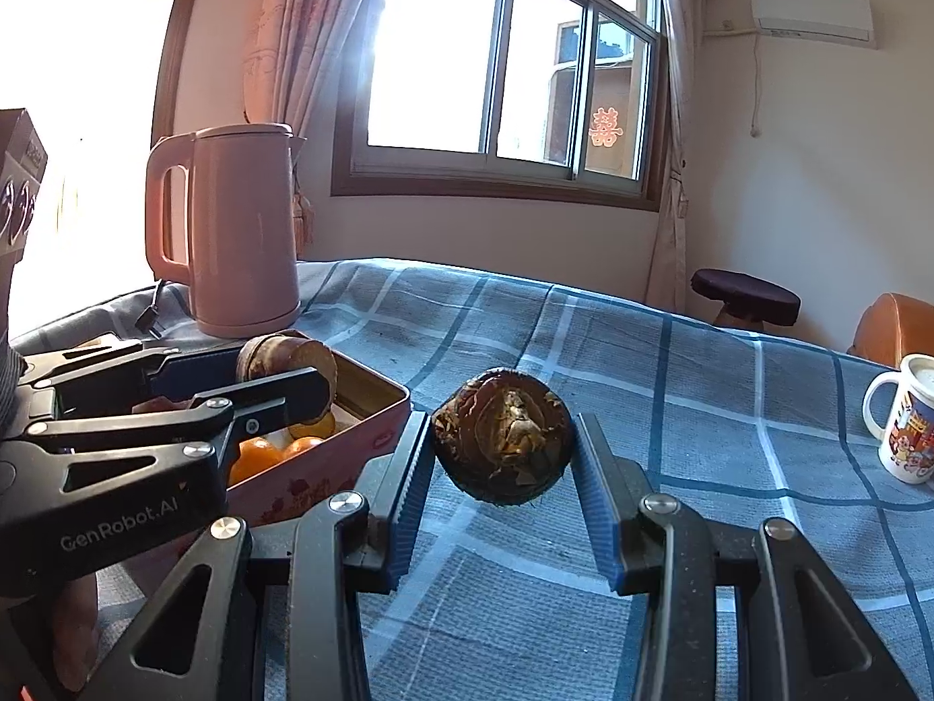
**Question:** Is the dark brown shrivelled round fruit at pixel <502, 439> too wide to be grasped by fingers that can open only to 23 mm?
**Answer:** yes

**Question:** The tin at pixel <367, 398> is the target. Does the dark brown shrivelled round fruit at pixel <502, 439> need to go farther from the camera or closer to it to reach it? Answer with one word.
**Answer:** farther

